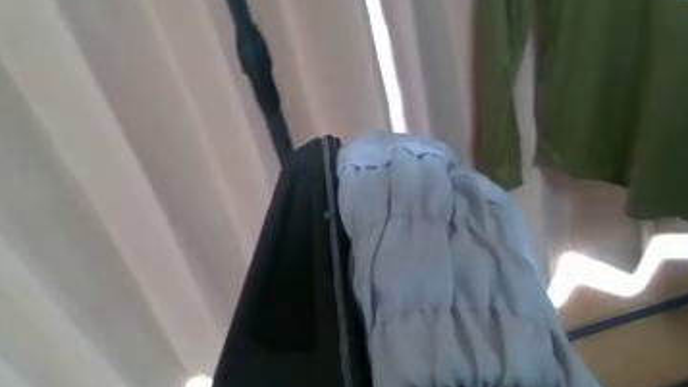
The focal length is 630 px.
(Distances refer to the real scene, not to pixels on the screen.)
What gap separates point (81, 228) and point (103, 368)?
36.7 centimetres

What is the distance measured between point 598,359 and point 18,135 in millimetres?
1098

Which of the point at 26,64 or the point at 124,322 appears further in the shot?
the point at 124,322

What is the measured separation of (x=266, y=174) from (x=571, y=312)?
724 millimetres

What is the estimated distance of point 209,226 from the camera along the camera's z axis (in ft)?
3.582

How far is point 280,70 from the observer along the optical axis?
3.113ft

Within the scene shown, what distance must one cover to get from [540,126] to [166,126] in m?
0.571

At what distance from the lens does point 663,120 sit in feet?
2.745

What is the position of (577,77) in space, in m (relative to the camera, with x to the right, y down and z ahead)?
(0.319, -0.161, 0.897)

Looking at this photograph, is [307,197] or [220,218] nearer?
[307,197]

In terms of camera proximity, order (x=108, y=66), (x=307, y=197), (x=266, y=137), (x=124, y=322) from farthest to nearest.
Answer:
(x=124, y=322) > (x=266, y=137) > (x=108, y=66) > (x=307, y=197)

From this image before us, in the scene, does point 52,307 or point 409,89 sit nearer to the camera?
point 409,89

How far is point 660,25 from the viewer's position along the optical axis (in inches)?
30.43

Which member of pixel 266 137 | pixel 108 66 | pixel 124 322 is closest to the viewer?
pixel 108 66

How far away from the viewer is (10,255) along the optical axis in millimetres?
1027

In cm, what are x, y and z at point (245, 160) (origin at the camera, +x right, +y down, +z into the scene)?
(-15.6, -5.3, 98.5)

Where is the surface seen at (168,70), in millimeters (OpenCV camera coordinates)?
(-253, -178, 893)

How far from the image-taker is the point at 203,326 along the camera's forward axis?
1.232m

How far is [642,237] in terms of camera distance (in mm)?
1308

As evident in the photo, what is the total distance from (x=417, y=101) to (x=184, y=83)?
0.351 m

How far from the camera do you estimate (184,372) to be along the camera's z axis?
4.583 feet

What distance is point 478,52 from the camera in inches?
37.29

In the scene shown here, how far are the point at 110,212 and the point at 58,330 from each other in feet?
0.976
